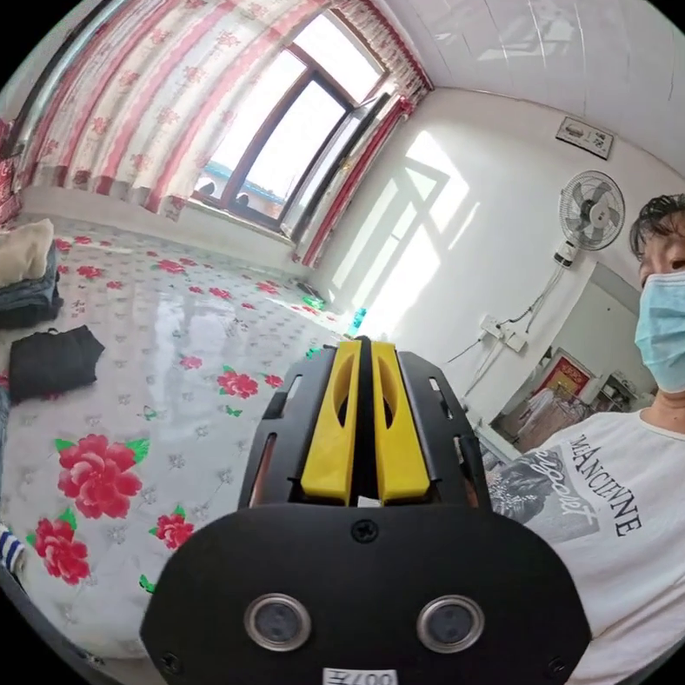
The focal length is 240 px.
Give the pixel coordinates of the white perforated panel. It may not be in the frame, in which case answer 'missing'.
missing
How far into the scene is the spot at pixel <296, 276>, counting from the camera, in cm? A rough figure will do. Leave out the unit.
261
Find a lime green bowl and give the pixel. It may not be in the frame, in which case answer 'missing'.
missing
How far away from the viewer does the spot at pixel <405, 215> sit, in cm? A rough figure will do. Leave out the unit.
202
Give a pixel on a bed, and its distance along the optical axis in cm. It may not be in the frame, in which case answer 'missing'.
<168, 351>, 76 centimetres
